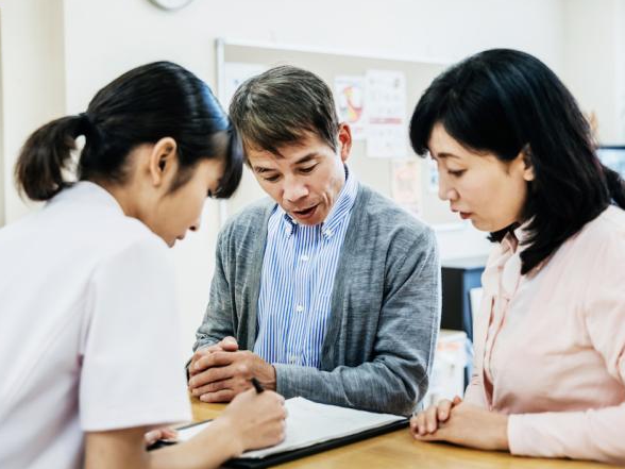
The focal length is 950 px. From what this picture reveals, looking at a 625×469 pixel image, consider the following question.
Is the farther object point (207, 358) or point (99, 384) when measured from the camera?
point (207, 358)

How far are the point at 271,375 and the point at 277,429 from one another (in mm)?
353

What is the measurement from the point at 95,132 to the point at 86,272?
0.87 feet

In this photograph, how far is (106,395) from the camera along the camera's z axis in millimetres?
1139

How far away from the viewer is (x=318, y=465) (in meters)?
1.43

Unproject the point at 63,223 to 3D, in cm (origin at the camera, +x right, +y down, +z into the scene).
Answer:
(-32, -1, 122)

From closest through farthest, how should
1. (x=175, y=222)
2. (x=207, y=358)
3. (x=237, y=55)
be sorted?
(x=175, y=222) < (x=207, y=358) < (x=237, y=55)

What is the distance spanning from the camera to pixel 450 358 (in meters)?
5.09

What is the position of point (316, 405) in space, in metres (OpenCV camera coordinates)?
(0.01, 0.32, 1.77)

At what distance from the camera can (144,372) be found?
1158 millimetres

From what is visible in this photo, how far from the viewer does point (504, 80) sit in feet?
5.02

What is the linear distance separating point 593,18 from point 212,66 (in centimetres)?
335

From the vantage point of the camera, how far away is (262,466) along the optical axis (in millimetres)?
1404

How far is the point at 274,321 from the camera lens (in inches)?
82.1

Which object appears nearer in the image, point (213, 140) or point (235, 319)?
point (213, 140)

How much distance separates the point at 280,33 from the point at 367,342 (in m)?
3.24

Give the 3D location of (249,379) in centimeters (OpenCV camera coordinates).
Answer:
(-12, 28, 184)

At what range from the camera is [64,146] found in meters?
1.32

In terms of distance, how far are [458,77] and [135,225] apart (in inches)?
25.2

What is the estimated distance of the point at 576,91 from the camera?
271 inches

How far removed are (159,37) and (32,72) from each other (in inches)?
24.2

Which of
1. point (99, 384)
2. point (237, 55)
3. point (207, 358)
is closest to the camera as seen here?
point (99, 384)

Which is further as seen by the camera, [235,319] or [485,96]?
[235,319]
